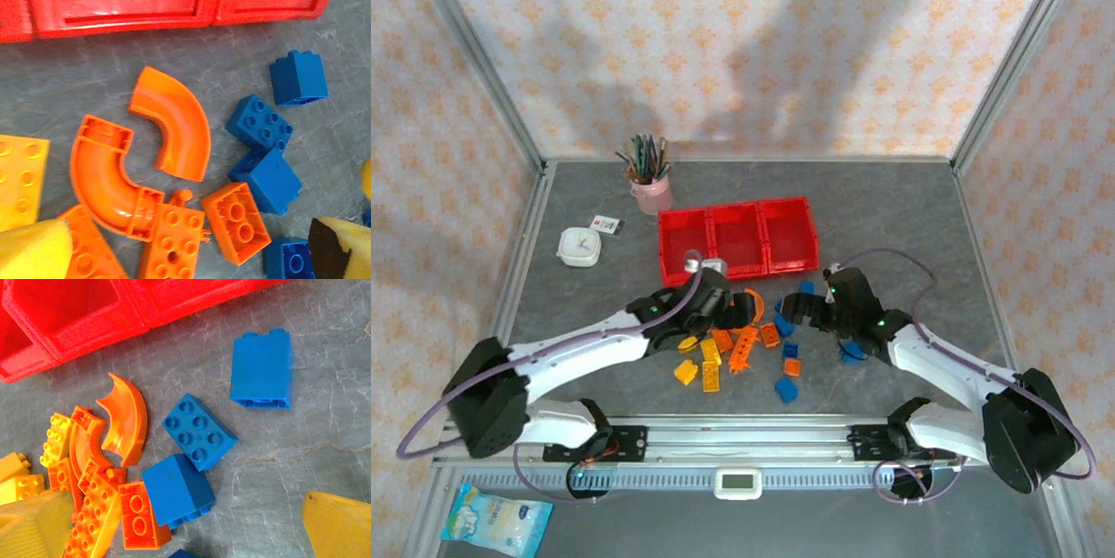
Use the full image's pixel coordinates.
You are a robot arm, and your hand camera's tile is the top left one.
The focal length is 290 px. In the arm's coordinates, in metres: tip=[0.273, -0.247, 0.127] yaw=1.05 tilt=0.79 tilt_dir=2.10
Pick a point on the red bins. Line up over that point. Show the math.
Red bins: at (121, 16)
Going straight down, the gripper lands at: (118, 212)
Offset right in the image ≈ -0.008 m
Offset up in the image ≈ 0.120 m
Image right, in the arm's axes = (cos(yaw), sin(yaw)) = (cos(1.05), sin(1.05)) = (0.498, 0.867)
Image up, in the arm's axes = (-sin(yaw), cos(yaw)) = (-0.867, 0.498)
Move = offset right × image right + offset up × image up = -0.008 × (0.498, 0.867) + 0.120 × (-0.867, 0.498) = (-0.108, 0.053) m
Goal = tip + move = (0.273, -0.247) + (-0.108, 0.053) = (0.165, -0.194) m
Distance to move = √((-0.108)² + 0.053²) = 0.120 m
Already lined up (within 0.02 m)? 0.120 ≥ 0.02, so no
